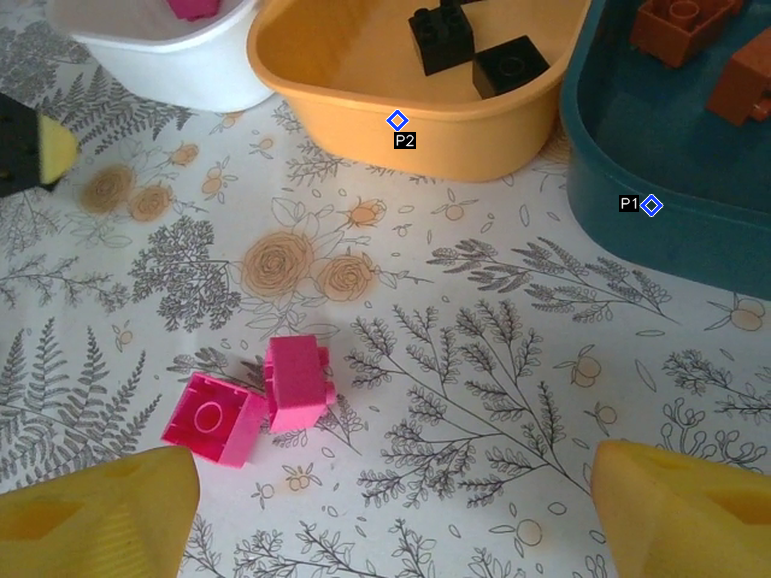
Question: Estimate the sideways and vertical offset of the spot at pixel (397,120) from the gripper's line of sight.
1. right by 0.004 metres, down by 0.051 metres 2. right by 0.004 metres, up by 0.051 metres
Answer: 2.

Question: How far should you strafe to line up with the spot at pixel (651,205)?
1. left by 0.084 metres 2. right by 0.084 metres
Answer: 2.

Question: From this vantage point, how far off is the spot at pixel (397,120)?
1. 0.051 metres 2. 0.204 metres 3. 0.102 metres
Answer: 2.

